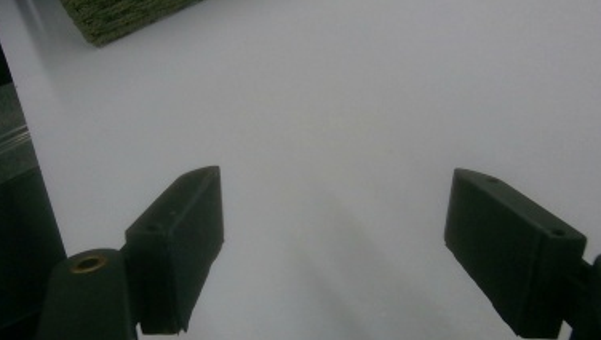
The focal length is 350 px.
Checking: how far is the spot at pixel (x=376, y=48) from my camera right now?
I'd say 286 millimetres.

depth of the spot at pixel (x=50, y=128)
Somewhere near 265 millimetres.

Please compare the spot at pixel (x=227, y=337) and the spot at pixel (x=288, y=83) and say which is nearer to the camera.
The spot at pixel (x=227, y=337), by the look of it.

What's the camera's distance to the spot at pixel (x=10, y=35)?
The depth is 342 millimetres.

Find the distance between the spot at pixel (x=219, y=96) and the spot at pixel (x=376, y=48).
Roughly 134 millimetres.

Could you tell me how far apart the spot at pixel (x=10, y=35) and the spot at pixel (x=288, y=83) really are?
approx 295 millimetres

